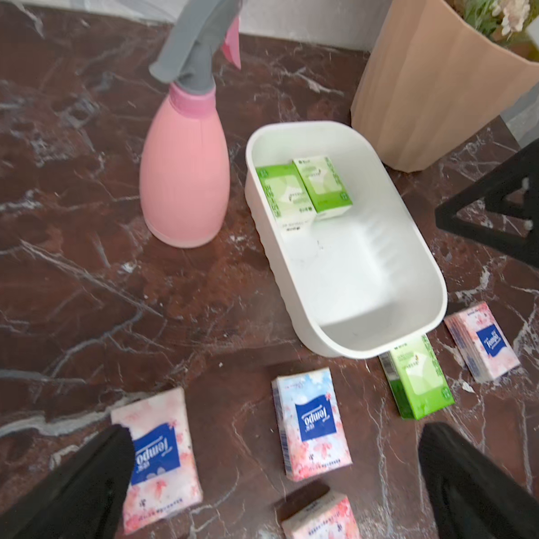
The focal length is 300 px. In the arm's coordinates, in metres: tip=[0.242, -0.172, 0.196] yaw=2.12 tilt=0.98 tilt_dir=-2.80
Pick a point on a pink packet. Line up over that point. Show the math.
Pink packet: pixel (165, 489)
Going straight down, the gripper lands at: (210, 435)
Error right in the image ≈ -0.031 m
Error up in the image ≈ -0.031 m
Image right, in the arm's axes = (cos(yaw), sin(yaw)) = (cos(2.12), sin(2.12)) = (-0.522, 0.853)
Image up, in the arm's axes = (-sin(yaw), cos(yaw)) = (-0.853, -0.522)
Move = error right * image right + error up * image up = -0.031 * (-0.522, 0.853) + (-0.031) * (-0.853, -0.522) = (0.043, -0.010) m
New position = tip + move = (0.242, -0.172) + (0.043, -0.010) = (0.285, -0.182) m
Length of the move = sqrt(0.043^2 + (-0.010)^2) = 0.044 m
Lined up already (within 0.02 m)? 0.044 >= 0.02, so no
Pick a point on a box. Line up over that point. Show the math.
Box: pixel (314, 444)
Going straight down, the gripper lands at: (210, 435)
Error right in the image ≈ 0.082 m
Error up in the image ≈ -0.007 m
Image right, in the arm's axes = (cos(yaw), sin(yaw)) = (cos(2.12), sin(2.12)) = (-0.522, 0.853)
Image up, in the arm's axes = (-sin(yaw), cos(yaw)) = (-0.853, -0.522)
Move = error right * image right + error up * image up = 0.082 * (-0.522, 0.853) + (-0.007) * (-0.853, -0.522) = (-0.037, 0.074) m
New position = tip + move = (0.242, -0.172) + (-0.037, 0.074) = (0.205, -0.098) m
Length of the move = sqrt((-0.037)^2 + 0.074^2) = 0.083 m
Lined up already (within 0.02 m)? 0.083 >= 0.02, so no
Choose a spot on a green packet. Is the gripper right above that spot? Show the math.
Green packet: pixel (413, 371)
Going straight down, the gripper lands at: (210, 435)
Error right in the image ≈ 0.191 m
Error up in the image ≈ 0.052 m
Image right, in the arm's axes = (cos(yaw), sin(yaw)) = (cos(2.12), sin(2.12)) = (-0.522, 0.853)
Image up, in the arm's axes = (-sin(yaw), cos(yaw)) = (-0.853, -0.522)
Move = error right * image right + error up * image up = 0.191 * (-0.522, 0.853) + 0.052 * (-0.853, -0.522) = (-0.144, 0.136) m
New position = tip + move = (0.242, -0.172) + (-0.144, 0.136) = (0.098, -0.036) m
Length of the move = sqrt((-0.144)^2 + 0.136^2) = 0.198 m
Lined up (within 0.02 m)? 0.198 >= 0.02, so no
